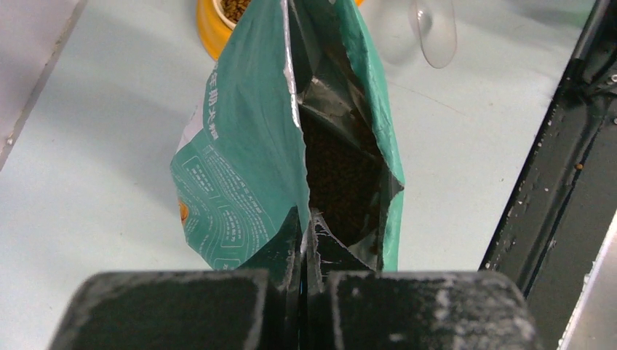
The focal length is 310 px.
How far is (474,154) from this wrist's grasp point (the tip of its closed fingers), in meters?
0.36

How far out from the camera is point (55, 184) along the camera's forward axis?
1.557 ft

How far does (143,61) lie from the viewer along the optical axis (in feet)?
1.57

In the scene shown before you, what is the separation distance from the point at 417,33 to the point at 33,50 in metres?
0.58

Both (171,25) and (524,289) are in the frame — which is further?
(171,25)

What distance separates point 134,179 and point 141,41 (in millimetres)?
215

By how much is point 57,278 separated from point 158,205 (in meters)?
0.19

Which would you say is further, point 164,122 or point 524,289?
point 164,122

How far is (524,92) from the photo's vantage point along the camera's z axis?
0.43m

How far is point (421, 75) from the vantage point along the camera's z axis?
17.50 inches

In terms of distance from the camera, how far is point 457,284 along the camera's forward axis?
34mm

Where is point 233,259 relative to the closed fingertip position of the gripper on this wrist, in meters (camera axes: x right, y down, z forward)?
(-0.046, 0.035, 0.049)

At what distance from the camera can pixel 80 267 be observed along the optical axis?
46.0cm

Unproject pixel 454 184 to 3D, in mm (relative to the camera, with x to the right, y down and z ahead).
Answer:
(198, 11, 429)

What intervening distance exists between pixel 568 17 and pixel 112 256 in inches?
29.08

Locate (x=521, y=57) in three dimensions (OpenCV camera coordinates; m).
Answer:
(0.297, -0.167, 0.436)

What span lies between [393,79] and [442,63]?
0.242ft

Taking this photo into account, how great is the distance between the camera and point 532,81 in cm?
43.2

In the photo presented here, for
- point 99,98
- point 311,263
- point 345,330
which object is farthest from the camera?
point 99,98

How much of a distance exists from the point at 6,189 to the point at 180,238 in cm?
29.2

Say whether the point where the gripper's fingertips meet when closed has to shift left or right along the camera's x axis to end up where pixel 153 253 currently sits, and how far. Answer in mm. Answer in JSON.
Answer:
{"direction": "left", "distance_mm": 226}

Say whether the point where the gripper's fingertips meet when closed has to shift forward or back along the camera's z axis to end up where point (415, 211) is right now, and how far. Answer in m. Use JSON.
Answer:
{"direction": "forward", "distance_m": 0.280}

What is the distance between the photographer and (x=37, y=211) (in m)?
0.47

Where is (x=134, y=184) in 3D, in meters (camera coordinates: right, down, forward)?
(-0.263, 0.013, 0.464)

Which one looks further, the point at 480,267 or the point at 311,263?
the point at 480,267

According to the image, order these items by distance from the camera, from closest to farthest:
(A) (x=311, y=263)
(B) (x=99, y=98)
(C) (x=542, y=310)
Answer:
(A) (x=311, y=263)
(C) (x=542, y=310)
(B) (x=99, y=98)

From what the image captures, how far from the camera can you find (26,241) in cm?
47.1
